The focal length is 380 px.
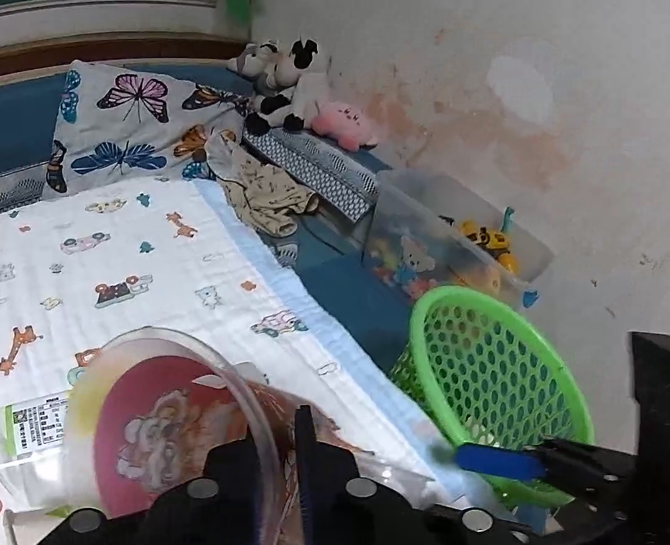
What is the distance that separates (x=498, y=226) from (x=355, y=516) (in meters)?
0.998

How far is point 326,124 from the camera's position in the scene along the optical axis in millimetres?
1125

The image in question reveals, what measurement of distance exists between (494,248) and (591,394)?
49.4 centimetres

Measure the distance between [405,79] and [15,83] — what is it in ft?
3.752

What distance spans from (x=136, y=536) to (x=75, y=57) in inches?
57.76

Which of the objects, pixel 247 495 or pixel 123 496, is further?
pixel 123 496

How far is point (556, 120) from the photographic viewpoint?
0.784 m

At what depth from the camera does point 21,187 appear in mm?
779

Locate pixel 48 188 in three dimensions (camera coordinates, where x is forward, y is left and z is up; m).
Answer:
(0.796, 0.753, 0.257)

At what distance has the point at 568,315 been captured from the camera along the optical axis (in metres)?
0.869

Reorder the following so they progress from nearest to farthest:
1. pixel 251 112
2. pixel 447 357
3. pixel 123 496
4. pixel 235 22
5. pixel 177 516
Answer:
pixel 177 516
pixel 123 496
pixel 447 357
pixel 251 112
pixel 235 22

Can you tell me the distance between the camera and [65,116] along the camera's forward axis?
76.8 cm

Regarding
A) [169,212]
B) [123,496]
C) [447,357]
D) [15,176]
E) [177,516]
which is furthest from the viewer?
[15,176]

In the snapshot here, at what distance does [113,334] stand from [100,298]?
0.044 metres

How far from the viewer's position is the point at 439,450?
10.20 inches

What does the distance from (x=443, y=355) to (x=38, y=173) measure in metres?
1.088

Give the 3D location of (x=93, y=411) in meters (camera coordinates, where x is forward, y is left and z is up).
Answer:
(0.123, 0.096, -0.054)

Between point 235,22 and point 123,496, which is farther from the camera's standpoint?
point 235,22

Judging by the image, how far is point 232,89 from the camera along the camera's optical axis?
3.816 ft

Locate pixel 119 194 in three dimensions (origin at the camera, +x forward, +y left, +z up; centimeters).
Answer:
(40.4, 25.7, 10.3)

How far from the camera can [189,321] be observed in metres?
0.285

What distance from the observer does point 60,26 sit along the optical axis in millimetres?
1054

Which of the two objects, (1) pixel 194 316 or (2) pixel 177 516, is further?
(1) pixel 194 316
